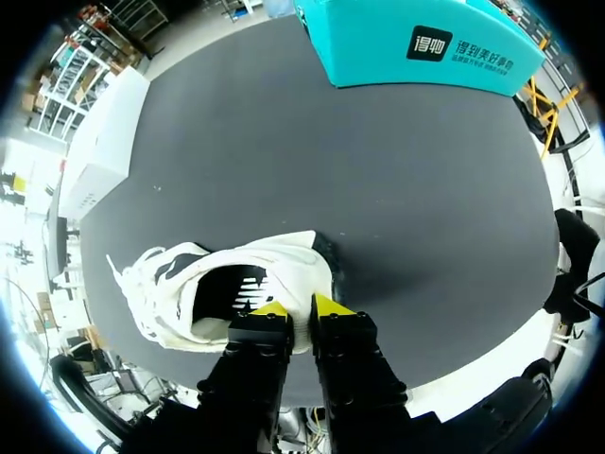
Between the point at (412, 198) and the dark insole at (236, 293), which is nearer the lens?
The dark insole at (236, 293).
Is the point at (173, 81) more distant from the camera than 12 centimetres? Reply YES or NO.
YES.
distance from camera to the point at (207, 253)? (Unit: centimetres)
22.1 centimetres.
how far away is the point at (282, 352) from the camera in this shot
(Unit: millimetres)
73 millimetres.
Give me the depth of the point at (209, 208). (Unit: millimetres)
231 millimetres.
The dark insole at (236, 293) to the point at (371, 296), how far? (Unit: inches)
5.3 inches.
